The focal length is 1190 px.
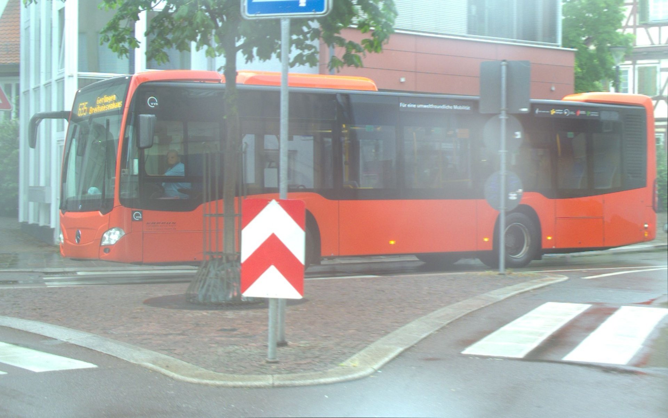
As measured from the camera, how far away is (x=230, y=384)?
28.7ft

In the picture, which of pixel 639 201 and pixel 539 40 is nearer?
pixel 639 201

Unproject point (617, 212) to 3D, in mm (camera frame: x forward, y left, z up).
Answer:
(20962, -5031, -137)

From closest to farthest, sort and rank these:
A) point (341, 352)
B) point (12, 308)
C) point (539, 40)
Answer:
point (341, 352) → point (12, 308) → point (539, 40)

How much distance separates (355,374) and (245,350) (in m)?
0.90

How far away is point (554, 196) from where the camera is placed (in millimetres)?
20158

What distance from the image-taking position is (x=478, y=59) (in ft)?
85.9

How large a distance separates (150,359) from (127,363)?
0.33 meters

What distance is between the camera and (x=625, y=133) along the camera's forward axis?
21.0m

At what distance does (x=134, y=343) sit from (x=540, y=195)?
11.1m

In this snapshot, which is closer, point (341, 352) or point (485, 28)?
point (341, 352)

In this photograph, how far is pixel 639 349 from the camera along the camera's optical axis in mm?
10459

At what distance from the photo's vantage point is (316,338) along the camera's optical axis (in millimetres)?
10740

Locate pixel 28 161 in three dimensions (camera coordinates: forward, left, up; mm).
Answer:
(32134, 8172, 1156)

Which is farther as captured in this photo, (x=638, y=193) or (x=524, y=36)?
(x=524, y=36)

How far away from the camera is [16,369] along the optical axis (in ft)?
30.3

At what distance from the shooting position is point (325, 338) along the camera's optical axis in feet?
35.0

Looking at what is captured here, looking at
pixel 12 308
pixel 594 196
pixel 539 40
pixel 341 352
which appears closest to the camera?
pixel 341 352

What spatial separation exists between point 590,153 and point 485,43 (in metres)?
6.36

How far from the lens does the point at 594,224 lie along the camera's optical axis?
20662 millimetres

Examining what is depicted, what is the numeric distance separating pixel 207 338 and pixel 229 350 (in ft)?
0.74

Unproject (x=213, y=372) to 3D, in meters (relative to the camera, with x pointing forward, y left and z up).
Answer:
(9.01, 0.90, -1.25)

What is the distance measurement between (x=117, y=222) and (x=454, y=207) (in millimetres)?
5519
